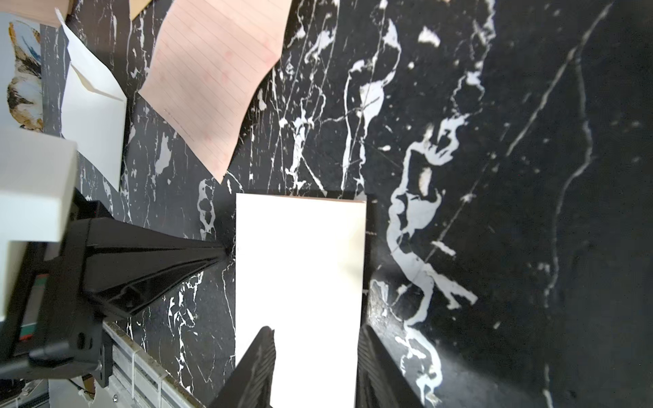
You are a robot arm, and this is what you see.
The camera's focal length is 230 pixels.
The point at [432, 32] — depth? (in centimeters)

~10.8 cm.

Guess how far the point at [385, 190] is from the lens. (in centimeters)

~12.2 cm.

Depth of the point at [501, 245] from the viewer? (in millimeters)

~99 mm.

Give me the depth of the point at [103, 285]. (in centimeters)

~12.4 cm.

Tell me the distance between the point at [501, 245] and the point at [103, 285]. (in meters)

~0.199 m.

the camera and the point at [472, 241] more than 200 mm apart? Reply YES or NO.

NO.

